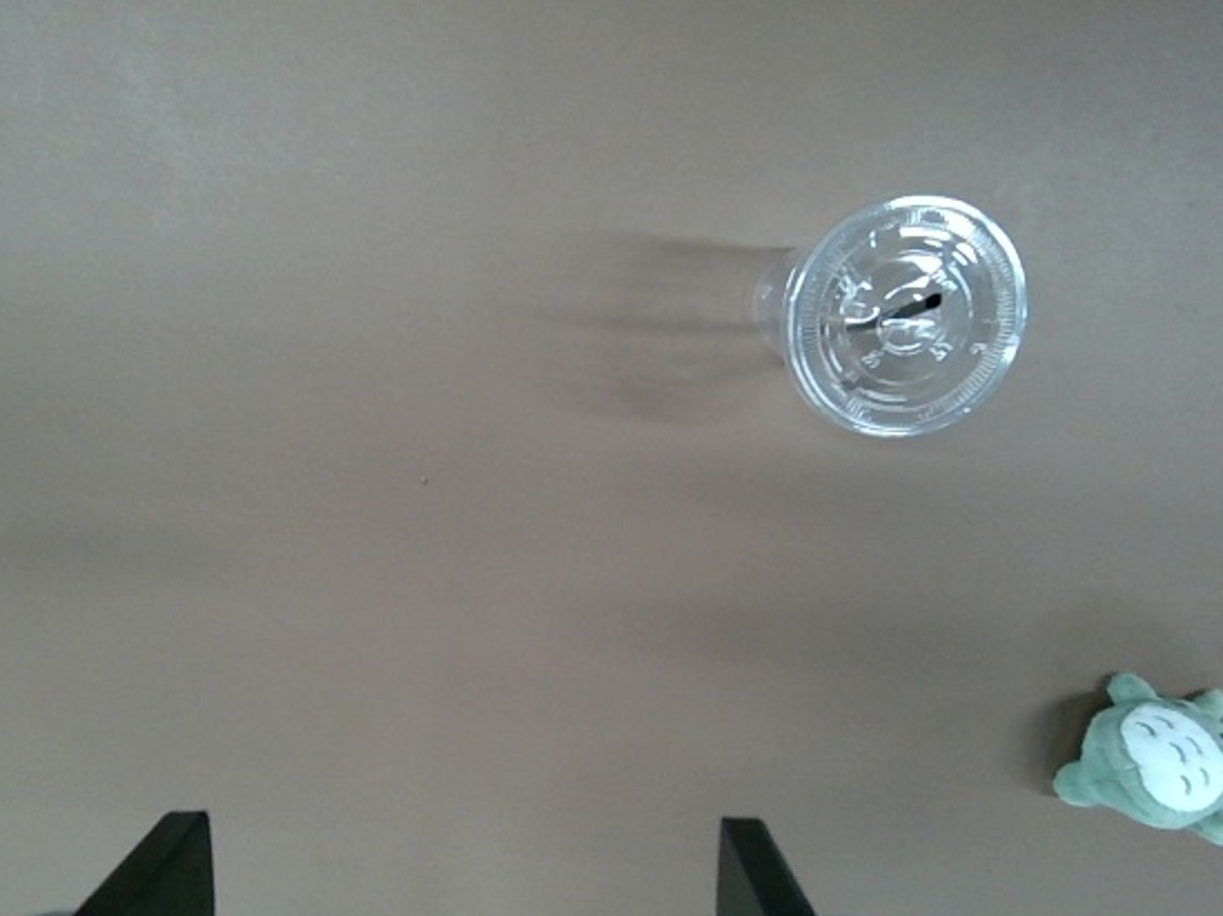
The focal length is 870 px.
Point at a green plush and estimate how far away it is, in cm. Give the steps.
Location: (1157, 756)
Opposite edges: (1141, 822), (1175, 697)
Apparent size = √((1175 - 1141)² + (822 - 697)²) = 130 px
True size ≈ 8.0 cm
Distance = focal length × true size / apparent size = 870 × 8.0 / 130 = 53.5 cm
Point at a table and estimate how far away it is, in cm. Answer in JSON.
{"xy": [457, 910], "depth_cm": 61.2}
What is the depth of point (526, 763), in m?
0.577
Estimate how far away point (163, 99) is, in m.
0.459
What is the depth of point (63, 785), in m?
0.583
